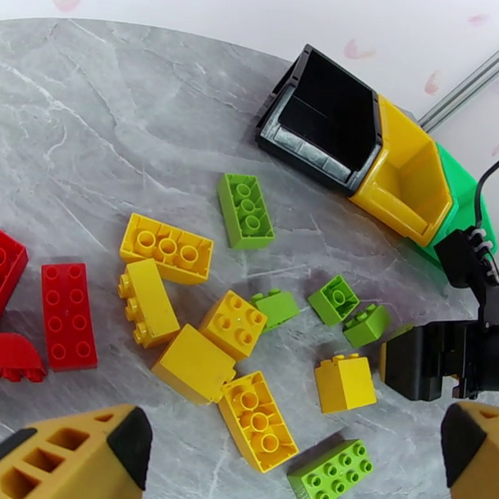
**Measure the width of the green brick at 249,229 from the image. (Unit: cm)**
3.7 centimetres

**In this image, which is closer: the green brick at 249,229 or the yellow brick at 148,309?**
the yellow brick

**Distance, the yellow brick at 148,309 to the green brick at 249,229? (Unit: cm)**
11.1 centimetres

